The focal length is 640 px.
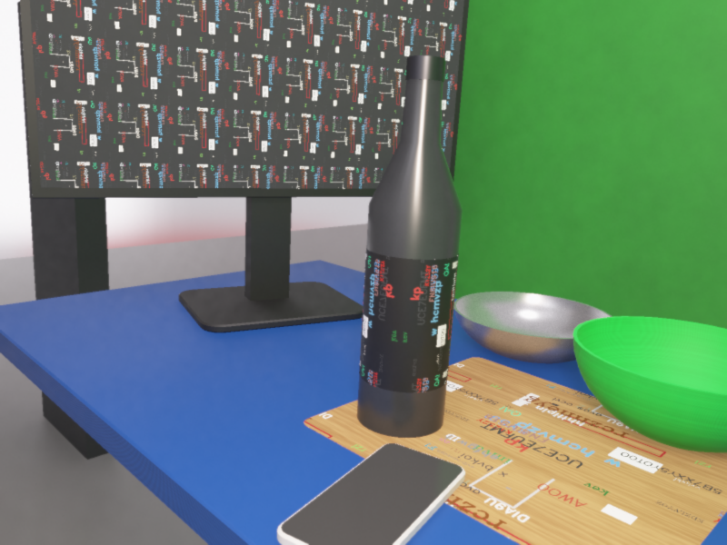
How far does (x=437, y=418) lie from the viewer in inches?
21.23

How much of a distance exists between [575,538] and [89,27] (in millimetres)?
671

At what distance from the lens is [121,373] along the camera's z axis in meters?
0.62

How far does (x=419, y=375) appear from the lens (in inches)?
20.36

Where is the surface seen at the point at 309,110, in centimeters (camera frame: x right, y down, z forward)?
(-6.9, -20.8, 82.7)

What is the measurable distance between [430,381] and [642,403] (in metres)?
0.16

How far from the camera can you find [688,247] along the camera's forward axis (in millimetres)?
937

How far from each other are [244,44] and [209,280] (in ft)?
1.23

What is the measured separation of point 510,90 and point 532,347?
60.2cm

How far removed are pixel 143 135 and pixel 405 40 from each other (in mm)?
369

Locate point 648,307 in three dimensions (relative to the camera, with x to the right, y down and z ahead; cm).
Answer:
(43.8, 5.4, 98.9)

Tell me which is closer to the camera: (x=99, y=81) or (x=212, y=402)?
(x=212, y=402)

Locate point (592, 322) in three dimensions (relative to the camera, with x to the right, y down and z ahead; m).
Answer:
(0.224, 0.049, 0.630)

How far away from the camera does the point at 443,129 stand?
926mm

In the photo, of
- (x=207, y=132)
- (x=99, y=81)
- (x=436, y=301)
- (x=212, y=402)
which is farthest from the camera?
(x=207, y=132)

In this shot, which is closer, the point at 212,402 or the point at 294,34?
the point at 212,402

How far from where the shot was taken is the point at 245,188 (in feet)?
2.66

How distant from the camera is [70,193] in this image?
721 mm

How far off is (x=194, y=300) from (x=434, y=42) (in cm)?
48.0

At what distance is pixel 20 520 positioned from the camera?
5.353 feet

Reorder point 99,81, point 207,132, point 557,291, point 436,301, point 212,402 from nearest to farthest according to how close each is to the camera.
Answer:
point 436,301 < point 212,402 < point 99,81 < point 207,132 < point 557,291

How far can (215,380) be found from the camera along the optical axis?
623 mm
